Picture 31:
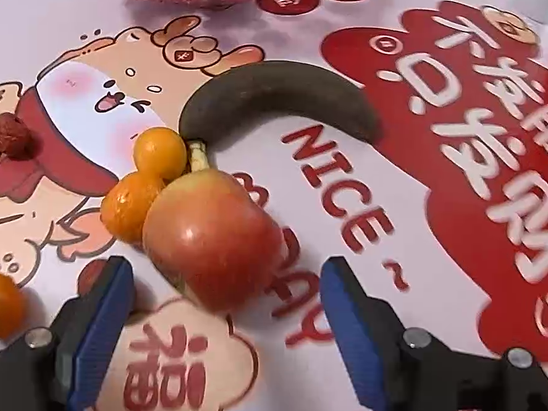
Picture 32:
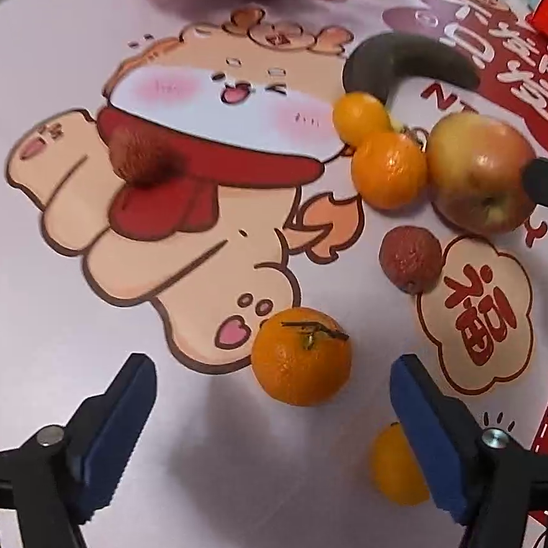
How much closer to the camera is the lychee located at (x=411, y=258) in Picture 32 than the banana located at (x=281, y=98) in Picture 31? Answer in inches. 3.2 inches
